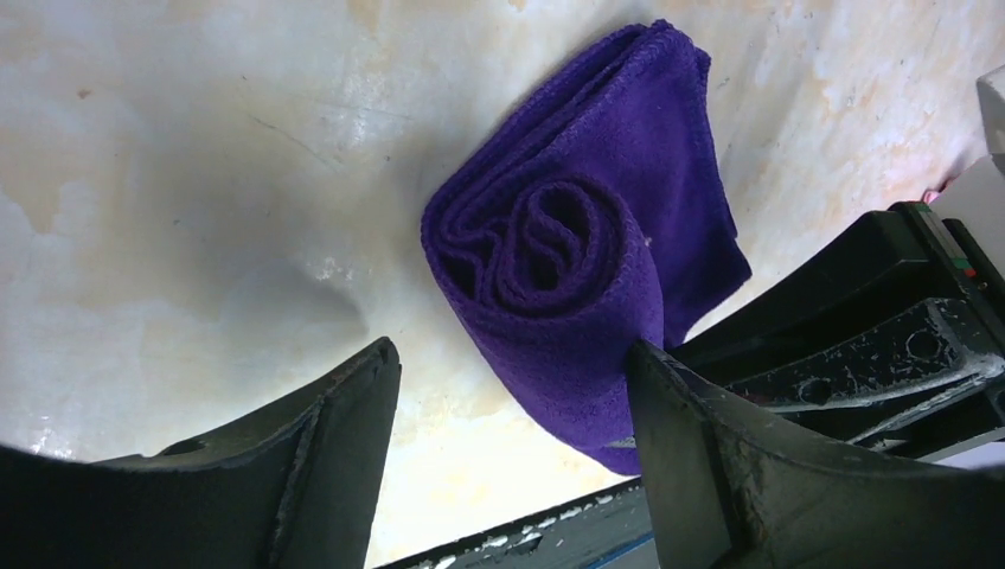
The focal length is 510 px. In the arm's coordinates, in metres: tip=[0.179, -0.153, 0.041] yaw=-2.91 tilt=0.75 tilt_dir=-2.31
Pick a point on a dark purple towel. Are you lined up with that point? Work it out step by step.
Dark purple towel: at (584, 255)
Spot straight below the gripper: (511, 351)
Offset right in the picture ≈ 0.021 m
Offset up in the picture ≈ 0.027 m
Picture right, in the arm's axes = (cos(yaw), sin(yaw)) = (cos(-2.91), sin(-2.91)) = (-0.973, -0.230)
Picture up, in the arm's axes = (-sin(yaw), cos(yaw)) = (0.230, -0.973)
Move = offset right · picture right + offset up · picture up = 0.021 · (-0.973, -0.230) + 0.027 · (0.230, -0.973) = (-0.014, -0.031) m
New position = tip + move = (0.179, -0.153) + (-0.014, -0.031) = (0.165, -0.184) m
Length of the move = √((-0.014)² + (-0.031)²) = 0.034 m
Lined up (within 0.02 m)? 0.034 ≥ 0.02, so no
